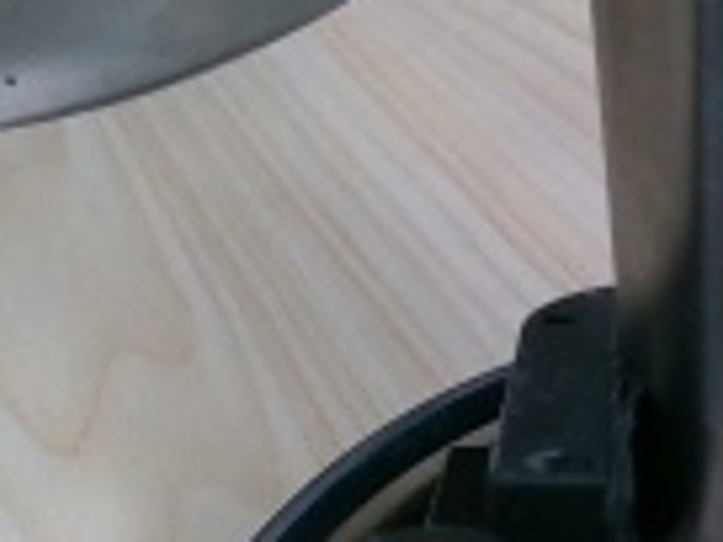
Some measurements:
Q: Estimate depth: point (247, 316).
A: 8 in
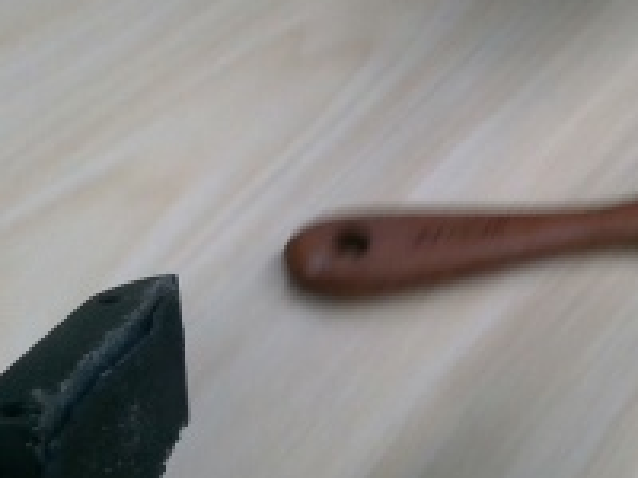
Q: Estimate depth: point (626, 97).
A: 9 in
